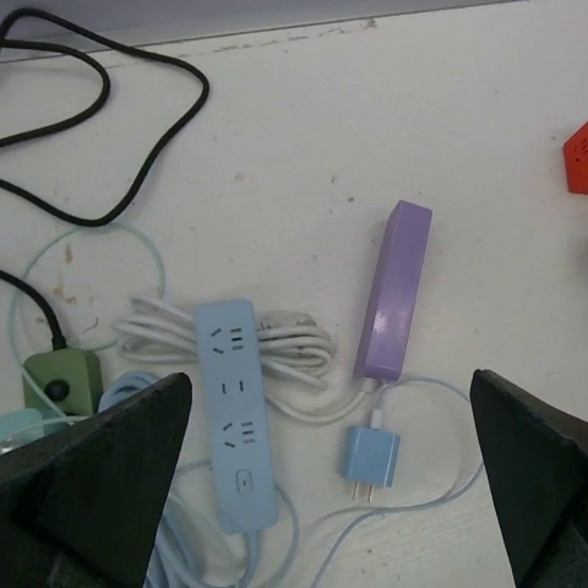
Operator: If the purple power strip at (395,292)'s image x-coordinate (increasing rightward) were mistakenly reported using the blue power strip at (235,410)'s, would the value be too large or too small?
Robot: too small
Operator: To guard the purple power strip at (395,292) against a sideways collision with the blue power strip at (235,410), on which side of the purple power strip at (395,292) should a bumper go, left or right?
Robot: left
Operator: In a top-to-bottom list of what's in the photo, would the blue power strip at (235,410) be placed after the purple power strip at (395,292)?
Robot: yes
